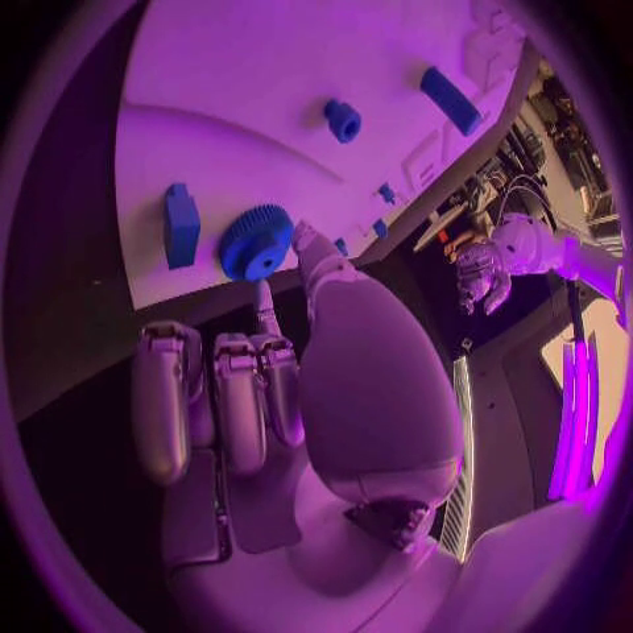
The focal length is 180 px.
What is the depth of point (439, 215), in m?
1.170
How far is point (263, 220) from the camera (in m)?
0.103
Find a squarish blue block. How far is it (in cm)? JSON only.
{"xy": [181, 223], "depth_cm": 5.1}
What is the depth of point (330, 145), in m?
0.081
